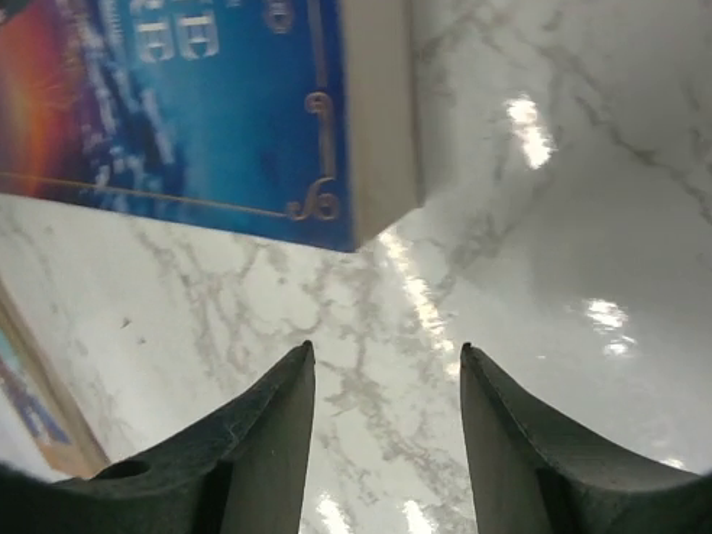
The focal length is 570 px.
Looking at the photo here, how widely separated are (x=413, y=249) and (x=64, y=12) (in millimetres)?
135

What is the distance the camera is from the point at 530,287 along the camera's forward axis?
16.0cm

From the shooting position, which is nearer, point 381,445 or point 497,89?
point 497,89

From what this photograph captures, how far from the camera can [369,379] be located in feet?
0.72

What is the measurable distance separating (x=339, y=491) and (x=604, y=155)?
0.20m

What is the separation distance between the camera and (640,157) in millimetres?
129

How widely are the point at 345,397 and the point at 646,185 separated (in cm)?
14.5

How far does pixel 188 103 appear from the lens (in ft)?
0.55

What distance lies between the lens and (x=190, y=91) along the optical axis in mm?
165

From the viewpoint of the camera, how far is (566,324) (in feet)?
0.52

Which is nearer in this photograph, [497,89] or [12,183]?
[497,89]

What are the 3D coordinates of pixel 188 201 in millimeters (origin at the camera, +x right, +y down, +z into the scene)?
(-52, -20, 180)

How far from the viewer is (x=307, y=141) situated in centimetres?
14.4

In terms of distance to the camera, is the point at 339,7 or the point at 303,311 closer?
the point at 339,7

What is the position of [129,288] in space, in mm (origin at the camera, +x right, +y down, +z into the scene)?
(-118, 12, 304)

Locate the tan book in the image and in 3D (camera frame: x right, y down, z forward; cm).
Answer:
(7, 353), at (-26.5, 6.7, 44.5)

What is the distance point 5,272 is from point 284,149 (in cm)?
33.4

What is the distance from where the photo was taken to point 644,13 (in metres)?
0.12
